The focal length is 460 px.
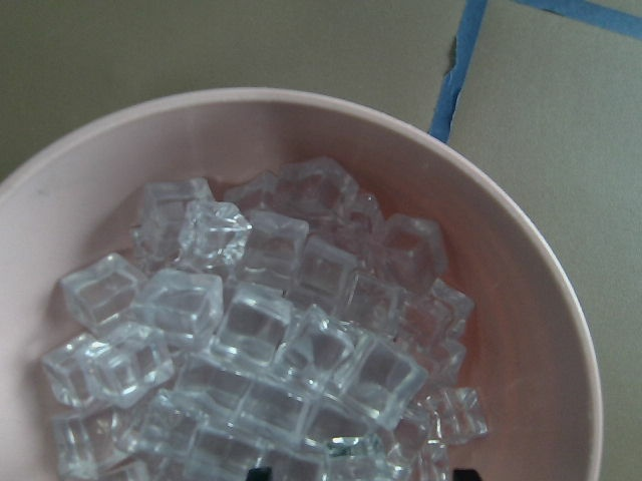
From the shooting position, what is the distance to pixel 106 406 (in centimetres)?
17.3

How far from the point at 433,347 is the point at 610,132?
143 millimetres

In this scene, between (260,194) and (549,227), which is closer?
(260,194)

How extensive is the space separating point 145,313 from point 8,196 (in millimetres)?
60

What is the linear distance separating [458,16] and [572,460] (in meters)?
0.192

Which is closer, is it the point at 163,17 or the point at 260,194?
the point at 260,194

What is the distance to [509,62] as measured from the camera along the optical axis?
224 mm

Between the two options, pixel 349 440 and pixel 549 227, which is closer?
pixel 349 440

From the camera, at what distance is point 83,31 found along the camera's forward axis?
217mm

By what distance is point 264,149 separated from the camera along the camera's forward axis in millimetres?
165

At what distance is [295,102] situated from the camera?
0.125 metres

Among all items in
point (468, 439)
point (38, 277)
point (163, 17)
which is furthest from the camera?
point (163, 17)

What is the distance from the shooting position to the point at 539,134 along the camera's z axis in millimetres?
226

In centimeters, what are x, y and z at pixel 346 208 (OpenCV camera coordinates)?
(0.9, -1.2, 17.8)

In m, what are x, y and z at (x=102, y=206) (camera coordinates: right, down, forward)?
(-0.078, -0.011, 0.165)

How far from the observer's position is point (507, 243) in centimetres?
14.1

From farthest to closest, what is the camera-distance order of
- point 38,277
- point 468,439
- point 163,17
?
point 163,17 → point 468,439 → point 38,277

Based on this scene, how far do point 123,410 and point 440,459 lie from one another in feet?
0.417

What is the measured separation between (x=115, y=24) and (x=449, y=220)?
0.179 m

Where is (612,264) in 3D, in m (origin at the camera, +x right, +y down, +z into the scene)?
(0.145, 0.013, 0.232)

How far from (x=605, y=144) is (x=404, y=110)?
10.1 centimetres

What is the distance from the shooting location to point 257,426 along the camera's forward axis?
0.541 feet

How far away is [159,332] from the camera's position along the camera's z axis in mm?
166
